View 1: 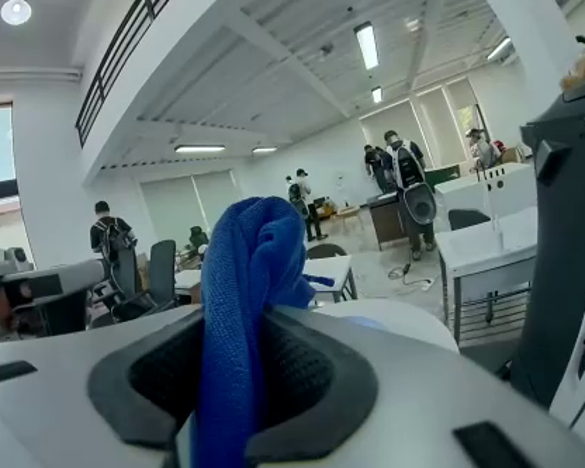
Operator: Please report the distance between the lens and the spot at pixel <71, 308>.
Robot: Depth: 0.14 meters.
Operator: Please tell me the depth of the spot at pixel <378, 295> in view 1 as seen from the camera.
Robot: Somewhere near 2.23 meters.
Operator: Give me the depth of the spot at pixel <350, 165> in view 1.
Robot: 5.00 meters or so.
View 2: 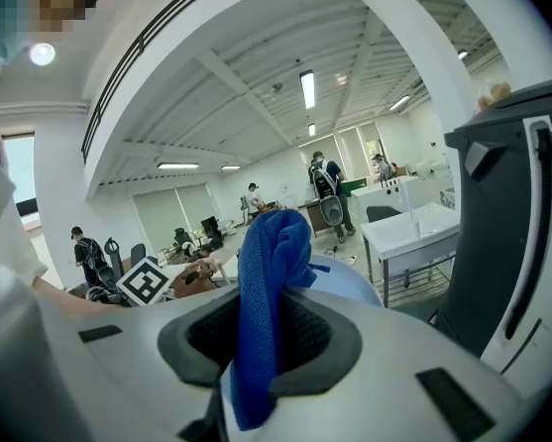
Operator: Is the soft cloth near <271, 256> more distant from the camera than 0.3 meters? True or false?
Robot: False.
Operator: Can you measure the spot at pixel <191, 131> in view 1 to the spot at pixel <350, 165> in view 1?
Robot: About 3.67 meters apart.
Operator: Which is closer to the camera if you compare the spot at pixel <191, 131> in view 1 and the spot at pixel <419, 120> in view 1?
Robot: The spot at pixel <191, 131> in view 1 is closer to the camera.
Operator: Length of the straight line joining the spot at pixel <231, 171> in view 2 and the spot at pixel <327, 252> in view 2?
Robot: Estimated: 3.96 meters.
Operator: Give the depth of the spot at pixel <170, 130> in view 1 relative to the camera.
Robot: It's about 2.61 meters away.
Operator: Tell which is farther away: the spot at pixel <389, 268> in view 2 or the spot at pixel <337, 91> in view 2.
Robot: The spot at pixel <337, 91> in view 2 is farther.
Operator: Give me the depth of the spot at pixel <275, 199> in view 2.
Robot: About 5.04 meters.
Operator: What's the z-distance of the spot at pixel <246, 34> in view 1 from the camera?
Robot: It's roughly 1.32 meters from the lens.
